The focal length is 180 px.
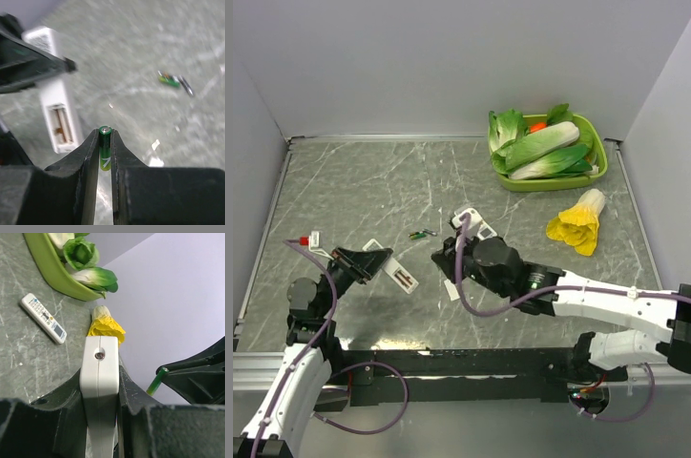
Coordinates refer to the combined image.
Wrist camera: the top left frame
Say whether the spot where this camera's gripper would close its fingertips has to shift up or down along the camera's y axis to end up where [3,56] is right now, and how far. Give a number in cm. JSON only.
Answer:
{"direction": "up", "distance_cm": 8.3}

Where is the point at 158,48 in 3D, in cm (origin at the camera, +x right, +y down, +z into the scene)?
(10.7, -15.0, 43.0)

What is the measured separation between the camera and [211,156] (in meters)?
0.321

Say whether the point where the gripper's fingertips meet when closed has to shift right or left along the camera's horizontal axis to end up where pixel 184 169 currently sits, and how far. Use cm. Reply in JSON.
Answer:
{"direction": "right", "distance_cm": 1.9}

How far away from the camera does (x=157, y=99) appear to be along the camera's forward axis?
384mm

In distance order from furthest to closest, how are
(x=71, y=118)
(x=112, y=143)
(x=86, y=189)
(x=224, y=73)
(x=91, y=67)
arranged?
1. (x=91, y=67)
2. (x=224, y=73)
3. (x=71, y=118)
4. (x=112, y=143)
5. (x=86, y=189)

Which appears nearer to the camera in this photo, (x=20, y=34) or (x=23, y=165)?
(x=20, y=34)

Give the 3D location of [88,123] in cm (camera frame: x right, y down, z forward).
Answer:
(-5.3, 2.4, 39.8)

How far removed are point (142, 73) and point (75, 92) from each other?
16.1 cm

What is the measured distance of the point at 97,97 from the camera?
1.367ft

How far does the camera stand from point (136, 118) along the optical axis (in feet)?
1.241

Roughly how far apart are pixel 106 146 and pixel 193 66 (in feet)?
1.071

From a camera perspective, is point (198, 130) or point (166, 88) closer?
point (198, 130)

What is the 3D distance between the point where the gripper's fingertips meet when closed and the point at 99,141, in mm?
9

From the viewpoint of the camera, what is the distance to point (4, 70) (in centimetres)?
20.7

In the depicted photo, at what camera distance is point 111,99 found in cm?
40.7

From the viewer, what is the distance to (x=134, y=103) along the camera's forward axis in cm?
39.1

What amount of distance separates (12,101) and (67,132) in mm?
315

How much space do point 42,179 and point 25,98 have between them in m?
0.473

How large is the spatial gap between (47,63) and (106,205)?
262 mm

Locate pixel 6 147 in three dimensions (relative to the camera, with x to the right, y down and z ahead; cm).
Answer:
(-23.7, 7.8, 40.8)

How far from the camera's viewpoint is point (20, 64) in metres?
0.208

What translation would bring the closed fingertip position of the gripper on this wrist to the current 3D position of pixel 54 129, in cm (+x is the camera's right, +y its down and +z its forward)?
(-6.6, 0.3, 7.8)

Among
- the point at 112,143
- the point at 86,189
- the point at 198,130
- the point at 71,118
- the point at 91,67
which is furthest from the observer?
the point at 91,67

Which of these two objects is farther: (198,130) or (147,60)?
(147,60)

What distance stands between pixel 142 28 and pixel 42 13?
13.35 inches

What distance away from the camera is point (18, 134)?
427 millimetres
